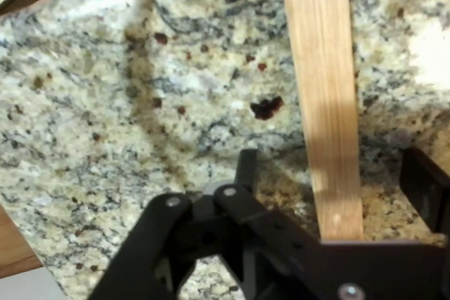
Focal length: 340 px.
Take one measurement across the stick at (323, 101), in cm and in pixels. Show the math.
Real span: about 2.3 cm
Endpoints: (300, 104), (355, 98)
Apparent span = sqrt((355 - 300)^2 + (104 - 98)^2) = 55 px
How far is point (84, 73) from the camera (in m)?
0.15
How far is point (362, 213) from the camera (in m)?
0.17
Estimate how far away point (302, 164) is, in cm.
16.0
